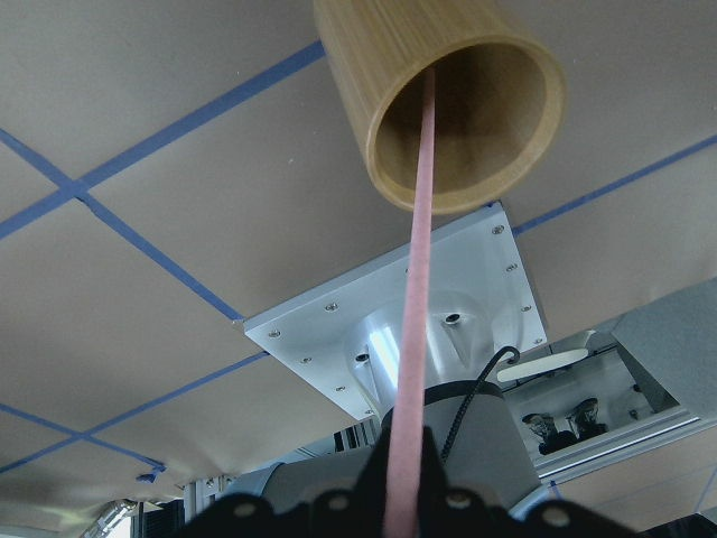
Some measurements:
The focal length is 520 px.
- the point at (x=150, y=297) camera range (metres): 0.425
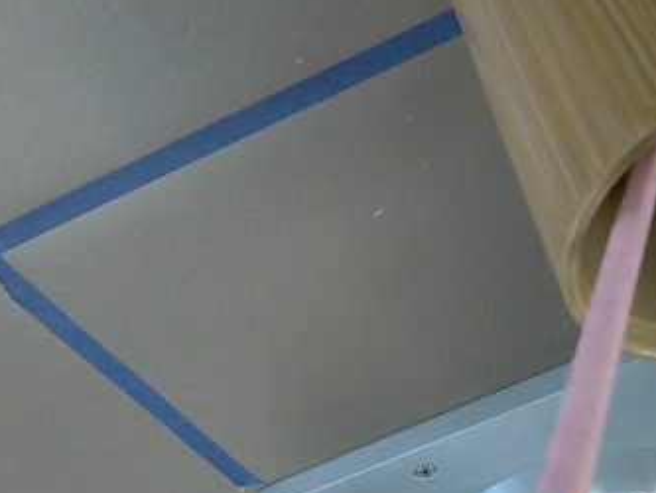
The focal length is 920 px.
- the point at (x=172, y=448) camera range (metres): 0.424
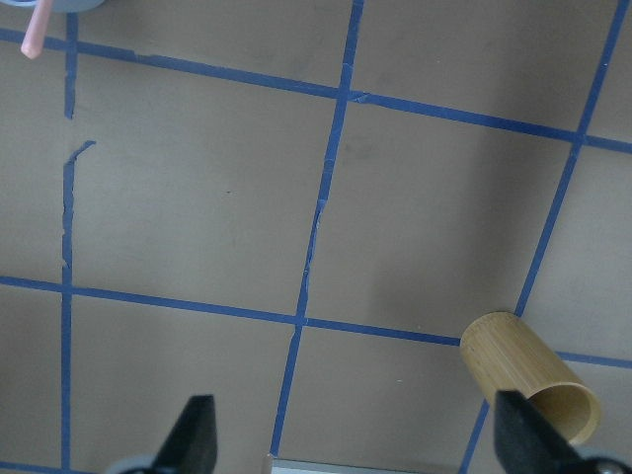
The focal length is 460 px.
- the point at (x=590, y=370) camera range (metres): 0.541
